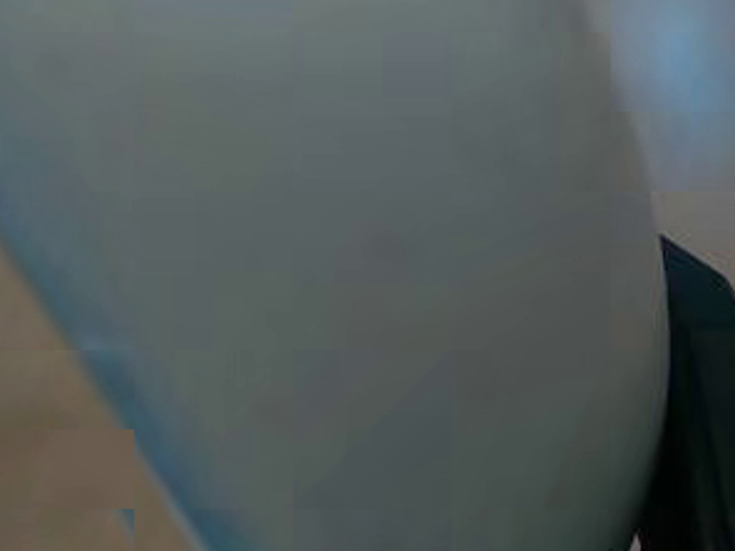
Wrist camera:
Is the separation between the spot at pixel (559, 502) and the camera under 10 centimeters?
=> yes
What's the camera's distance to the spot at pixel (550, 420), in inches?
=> 2.6 inches
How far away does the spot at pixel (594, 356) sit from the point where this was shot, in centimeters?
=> 6.7 centimeters
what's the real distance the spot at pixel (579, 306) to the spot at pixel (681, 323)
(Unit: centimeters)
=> 1.6 centimeters
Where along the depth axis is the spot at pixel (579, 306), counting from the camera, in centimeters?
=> 6.6 centimeters
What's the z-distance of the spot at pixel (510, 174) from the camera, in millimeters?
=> 62 millimeters
